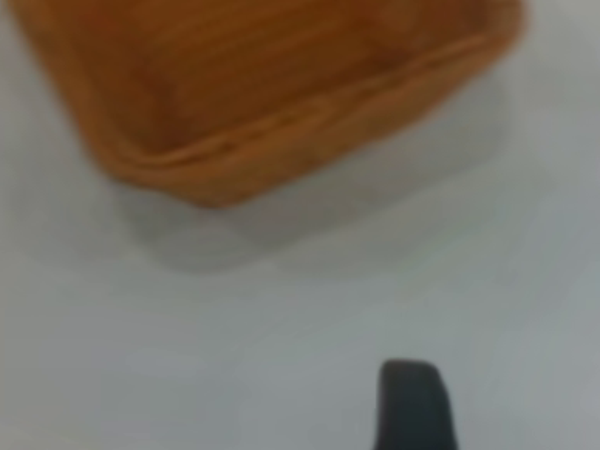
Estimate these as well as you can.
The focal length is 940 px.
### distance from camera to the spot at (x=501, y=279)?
44.0 centimetres.

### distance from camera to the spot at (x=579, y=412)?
41.6 centimetres.

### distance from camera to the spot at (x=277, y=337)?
43.0 centimetres.

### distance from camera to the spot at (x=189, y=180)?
36.2 centimetres.

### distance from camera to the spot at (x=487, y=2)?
38.8 centimetres.

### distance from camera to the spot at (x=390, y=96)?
37.4 centimetres.

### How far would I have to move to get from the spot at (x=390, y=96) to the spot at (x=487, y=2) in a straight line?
5.9 centimetres.

